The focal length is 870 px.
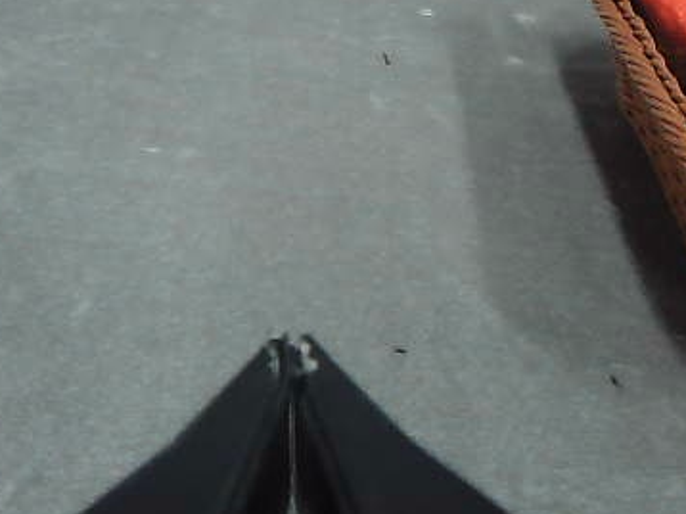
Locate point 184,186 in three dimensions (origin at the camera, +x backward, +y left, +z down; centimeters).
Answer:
(-38.1, 7.0, -3.1)

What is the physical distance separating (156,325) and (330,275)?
0.236 ft

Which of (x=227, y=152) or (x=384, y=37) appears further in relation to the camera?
(x=384, y=37)

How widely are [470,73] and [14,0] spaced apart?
28.9 centimetres

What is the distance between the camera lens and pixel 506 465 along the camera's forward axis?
0.28 m

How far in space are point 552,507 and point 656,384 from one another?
0.231 feet

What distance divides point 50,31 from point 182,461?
460 mm

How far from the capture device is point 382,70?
49.3 cm

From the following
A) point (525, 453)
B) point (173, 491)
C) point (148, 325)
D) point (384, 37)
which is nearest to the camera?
point (173, 491)

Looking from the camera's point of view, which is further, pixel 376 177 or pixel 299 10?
pixel 299 10

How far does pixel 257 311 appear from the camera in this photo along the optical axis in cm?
32.1

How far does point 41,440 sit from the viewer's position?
26.4 centimetres

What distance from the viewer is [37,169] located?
0.38m

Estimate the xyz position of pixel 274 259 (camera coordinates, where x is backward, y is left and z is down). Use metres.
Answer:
(-0.346, 0.027, 0.001)

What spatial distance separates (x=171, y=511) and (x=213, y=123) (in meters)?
0.36

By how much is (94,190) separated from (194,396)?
0.13 m

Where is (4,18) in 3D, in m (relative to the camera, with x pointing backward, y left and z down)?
(-0.508, 0.204, -0.144)

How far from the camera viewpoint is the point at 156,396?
0.28 metres

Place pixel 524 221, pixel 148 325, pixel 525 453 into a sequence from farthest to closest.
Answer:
pixel 524 221
pixel 148 325
pixel 525 453

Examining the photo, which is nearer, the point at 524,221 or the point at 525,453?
the point at 525,453

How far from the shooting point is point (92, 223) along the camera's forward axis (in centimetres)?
35.2

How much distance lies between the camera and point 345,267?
346 mm

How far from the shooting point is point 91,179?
1.240ft
